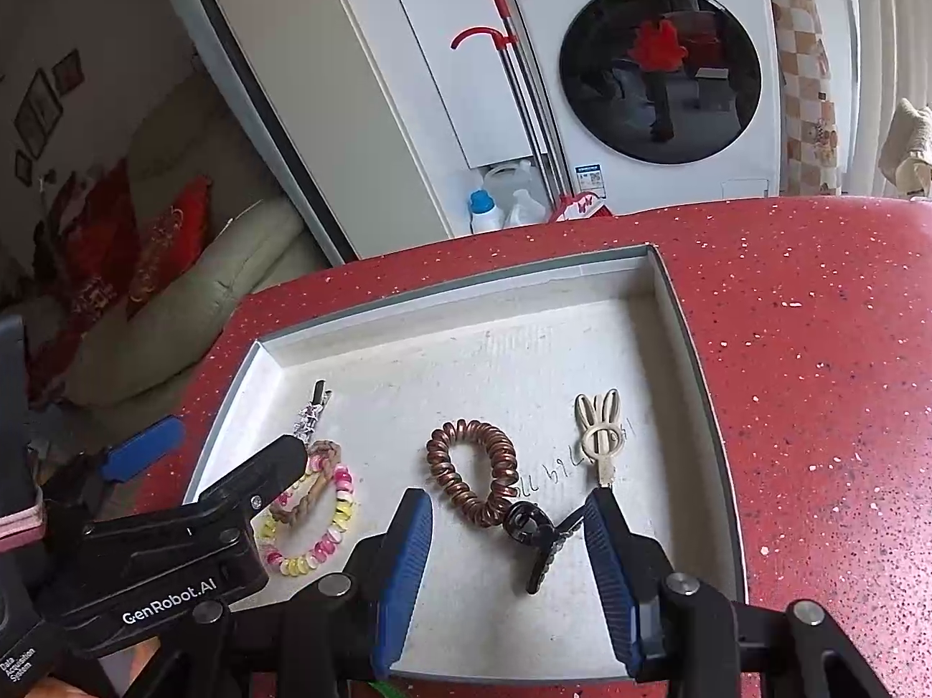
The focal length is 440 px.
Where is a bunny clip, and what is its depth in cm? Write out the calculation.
Location: (598, 435)
Opposite edges: (580, 441), (624, 435)
Size in pixels = sqrt((624 - 580)^2 + (441 - 435)^2) = 44 px
True size ≈ 2.1 cm
Depth = focal length * true size / size in pixels = 440 * 2.1 / 44 = 21.0 cm
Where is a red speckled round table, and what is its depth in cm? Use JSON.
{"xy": [875, 403], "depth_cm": 16.5}
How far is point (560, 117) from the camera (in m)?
0.93
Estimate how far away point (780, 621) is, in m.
0.07
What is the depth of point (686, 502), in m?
0.17
